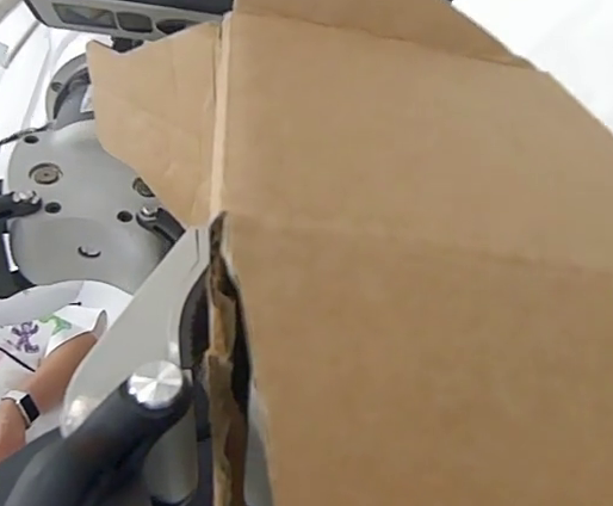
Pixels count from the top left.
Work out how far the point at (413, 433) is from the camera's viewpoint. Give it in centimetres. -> ~6.5 centimeters.
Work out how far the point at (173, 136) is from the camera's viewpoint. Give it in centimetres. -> ~13.9 centimeters.
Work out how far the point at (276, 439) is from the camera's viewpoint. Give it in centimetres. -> ~6.2 centimeters.
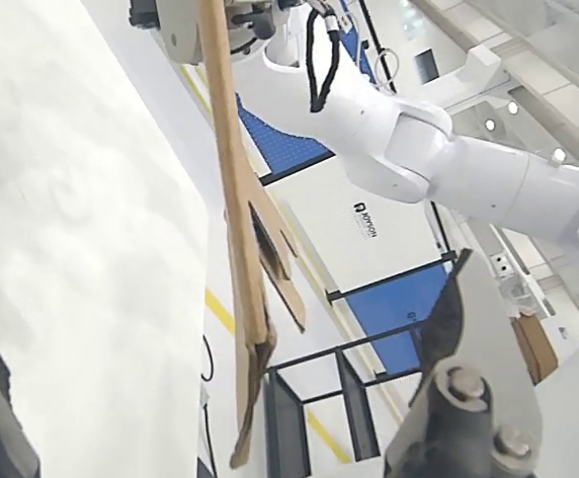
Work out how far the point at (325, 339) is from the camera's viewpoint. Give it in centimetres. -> ~365.2 centimeters.
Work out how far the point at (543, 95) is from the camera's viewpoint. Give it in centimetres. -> ~529.6 centimeters.
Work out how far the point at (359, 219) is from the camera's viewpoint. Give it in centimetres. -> ~387.5 centimeters.
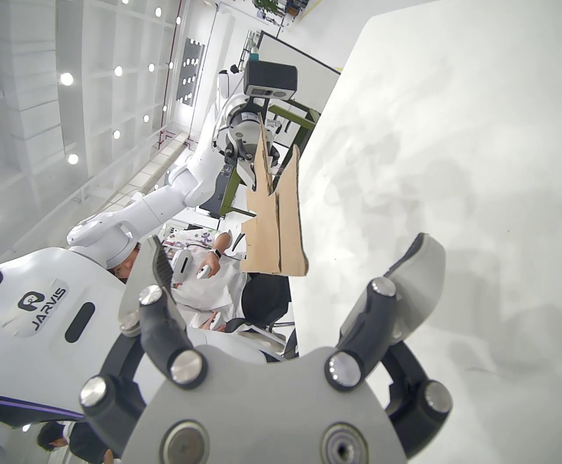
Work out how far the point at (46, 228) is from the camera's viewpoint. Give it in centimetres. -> ~378.4 centimeters.
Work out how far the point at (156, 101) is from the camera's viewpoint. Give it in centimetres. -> ~597.9 centimeters.
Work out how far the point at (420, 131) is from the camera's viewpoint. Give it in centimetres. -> ~26.6 centimeters.
